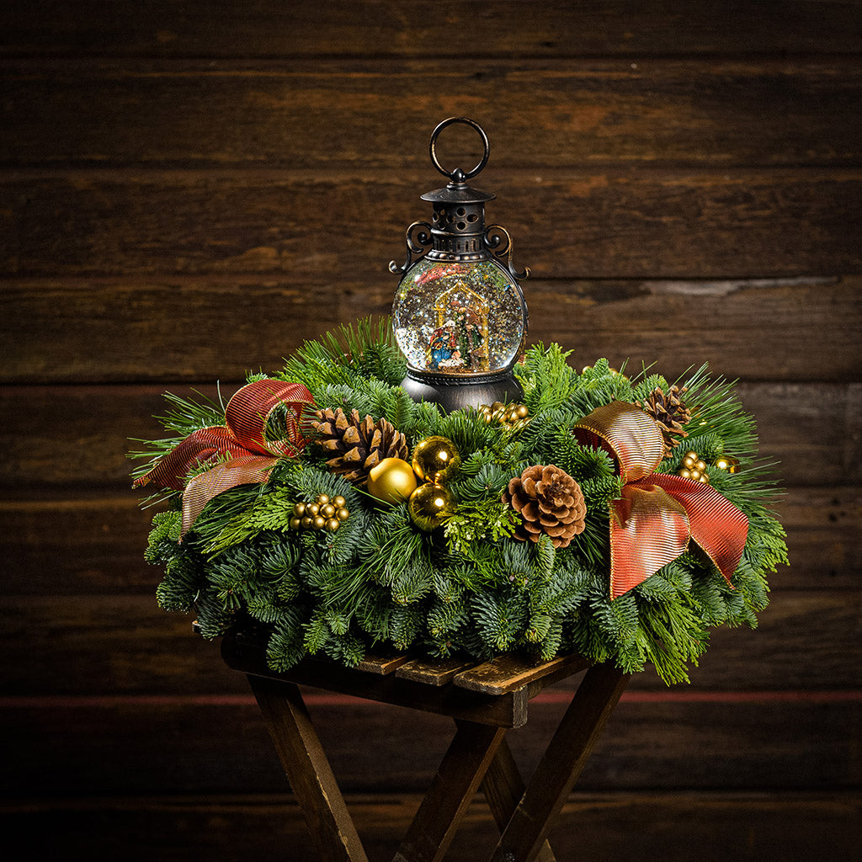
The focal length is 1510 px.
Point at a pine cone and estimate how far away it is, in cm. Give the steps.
Position in the image: (357, 442)
Edges: (312, 427), (406, 456)
Apparent size = √((406 - 312)² + (456 - 427)²) = 98 px
Physical size ≈ 8.1 cm
Depth = focal length · physical size / apparent size = 1510 · 8.1 / 98 = 124.8 cm
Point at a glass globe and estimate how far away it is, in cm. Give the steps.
Position in the image: (460, 317)
Edges: (392, 307), (524, 327)
Apparent size = √((524 - 392)² + (327 - 307)²) = 134 px
Physical size ≈ 12.0 cm
Depth = focal length · physical size / apparent size = 1510 · 12.0 / 134 = 135.2 cm
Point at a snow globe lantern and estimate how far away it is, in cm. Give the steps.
Position in the image: (459, 295)
Edges: (454, 117), (461, 407)
Apparent size = √((461 - 454)² + (407 - 117)²) = 290 px
Physical size ≈ 26.1 cm
Depth = focal length · physical size / apparent size = 1510 · 26.1 / 290 = 135.9 cm
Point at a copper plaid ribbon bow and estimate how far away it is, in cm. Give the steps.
Position in the image: (657, 502)
Edges: (595, 409), (731, 585)
Apparent size = √((731 - 595)² + (585 - 409)²) = 222 px
Physical size ≈ 17.8 cm
Depth = focal length · physical size / apparent size = 1510 · 17.8 / 222 = 121.1 cm
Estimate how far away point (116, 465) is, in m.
1.82
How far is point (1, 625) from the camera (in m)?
1.85
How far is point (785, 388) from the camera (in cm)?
182.3
